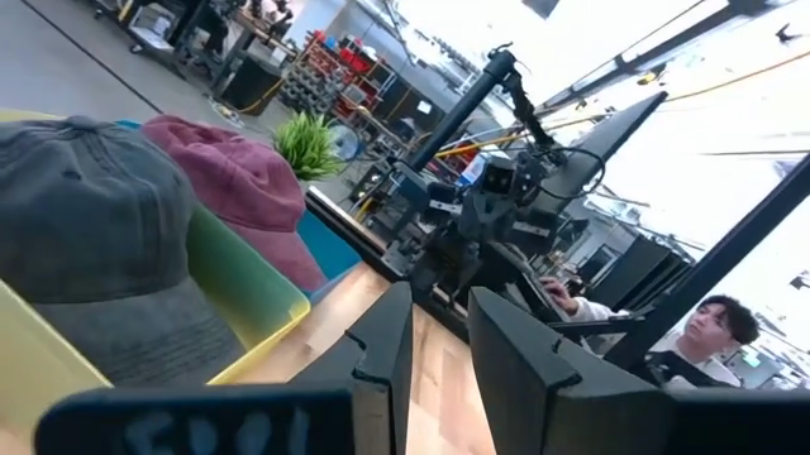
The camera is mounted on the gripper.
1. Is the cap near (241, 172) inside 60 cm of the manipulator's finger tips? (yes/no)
Yes.
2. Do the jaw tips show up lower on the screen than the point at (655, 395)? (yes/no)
No.
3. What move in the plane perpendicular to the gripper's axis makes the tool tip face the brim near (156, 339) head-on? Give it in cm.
Needs 17.9 cm left and 10.4 cm down to point at the brim near (156, 339).
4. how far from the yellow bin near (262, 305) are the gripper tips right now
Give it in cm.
Close to 27.5 cm.
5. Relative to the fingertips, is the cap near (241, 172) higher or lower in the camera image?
The cap near (241, 172) is higher in the camera image.
